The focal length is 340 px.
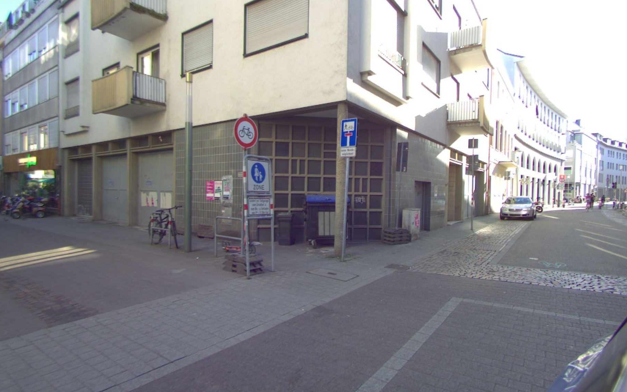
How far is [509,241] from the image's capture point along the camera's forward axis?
36.4ft

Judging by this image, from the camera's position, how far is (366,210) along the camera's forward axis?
10824 millimetres

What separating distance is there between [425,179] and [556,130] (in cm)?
5900

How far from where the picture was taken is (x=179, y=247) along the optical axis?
921 centimetres

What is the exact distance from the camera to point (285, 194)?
410 inches

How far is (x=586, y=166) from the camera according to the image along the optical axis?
7819 centimetres

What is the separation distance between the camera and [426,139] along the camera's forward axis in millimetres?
13106

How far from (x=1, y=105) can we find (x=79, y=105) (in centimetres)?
1668

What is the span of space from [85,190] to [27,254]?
1159 cm

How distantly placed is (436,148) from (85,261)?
12542 mm

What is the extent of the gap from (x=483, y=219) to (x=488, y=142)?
6.41 meters

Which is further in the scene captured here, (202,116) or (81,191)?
(81,191)

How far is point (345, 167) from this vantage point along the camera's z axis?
1069 cm

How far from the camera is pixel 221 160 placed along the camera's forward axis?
10.8m

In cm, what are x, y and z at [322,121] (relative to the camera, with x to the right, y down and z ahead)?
(27, -219, 1050)

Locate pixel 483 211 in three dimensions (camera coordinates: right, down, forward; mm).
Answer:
(11847, 1026, 24020)

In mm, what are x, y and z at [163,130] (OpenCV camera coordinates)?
(-5608, -2361, 12657)

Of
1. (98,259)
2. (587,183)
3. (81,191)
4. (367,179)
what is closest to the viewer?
(98,259)

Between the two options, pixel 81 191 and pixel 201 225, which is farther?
pixel 81 191

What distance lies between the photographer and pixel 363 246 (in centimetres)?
954

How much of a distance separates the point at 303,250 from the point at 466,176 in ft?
43.4

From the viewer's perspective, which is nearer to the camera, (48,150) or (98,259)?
(98,259)

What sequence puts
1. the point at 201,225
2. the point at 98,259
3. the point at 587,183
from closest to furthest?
the point at 98,259, the point at 201,225, the point at 587,183
